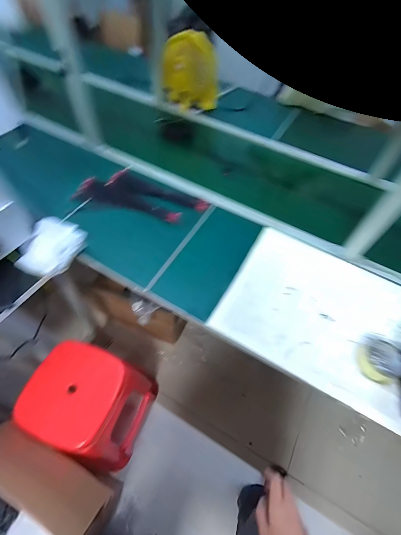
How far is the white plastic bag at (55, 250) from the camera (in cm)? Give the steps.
Endpoints: (67, 221), (38, 277)
True span: about 17.1 cm
Span in the image = sqrt((67 - 38)^2 + (277 - 221)^2) = 63 px
Focal length: about 260 px
Depth = focal length * true span / span in the image = 260 * 17.1 / 63 = 70.6 cm
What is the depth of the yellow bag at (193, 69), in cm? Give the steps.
Endpoints: (188, 29), (188, 109)
True span: about 35.0 cm
Span in the image = 109 - 29 = 80 px
Depth = focal length * true span / span in the image = 260 * 35.0 / 80 = 113.8 cm
